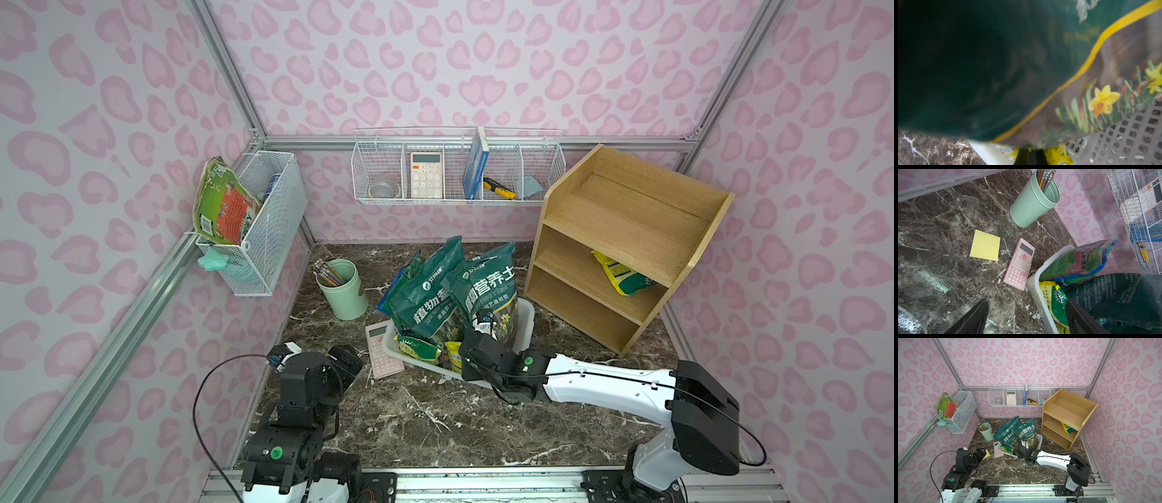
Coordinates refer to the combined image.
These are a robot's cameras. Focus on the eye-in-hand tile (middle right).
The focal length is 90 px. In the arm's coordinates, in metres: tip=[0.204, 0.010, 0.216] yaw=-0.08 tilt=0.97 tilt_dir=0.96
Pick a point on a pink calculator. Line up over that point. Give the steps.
Pink calculator: at (1019, 265)
Spot straight below the gripper: (982, 291)
Error right in the picture ≈ 0.104 m
Error up in the picture ≈ 0.077 m
Picture right, in the arm's axes = (cos(yaw), sin(yaw)) = (cos(-0.08), sin(-0.08)) = (0.997, -0.080)
Picture up, in the arm's axes = (-sin(yaw), cos(yaw)) = (0.080, 0.997)
Move = error right × picture right + error up × picture up = 0.104 × (0.997, -0.080) + 0.077 × (0.080, 0.997) = (0.110, 0.068) m
Target = tip + move = (0.204, 0.010) + (0.110, 0.068) = (0.314, 0.078) m
Distance to move = √(0.110² + 0.068²) = 0.129 m
Lined up to begin with (within 0.02 m)? 0.129 ≥ 0.02, so no
